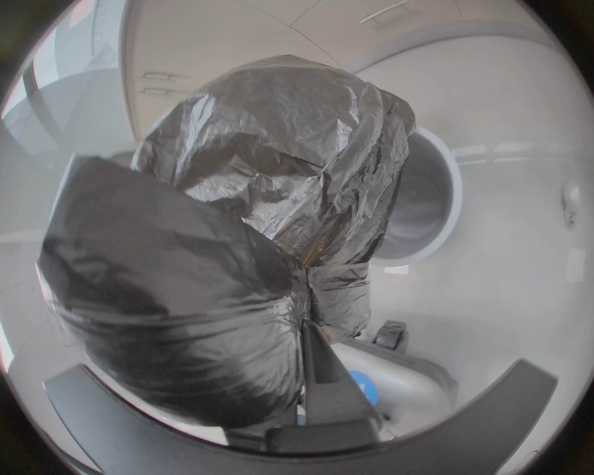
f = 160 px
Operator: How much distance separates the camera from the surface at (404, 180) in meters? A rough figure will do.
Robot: About 0.38 m.
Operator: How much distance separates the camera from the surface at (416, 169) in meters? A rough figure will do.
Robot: About 0.31 m.
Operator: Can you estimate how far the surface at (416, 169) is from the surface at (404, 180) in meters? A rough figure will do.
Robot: About 0.07 m.
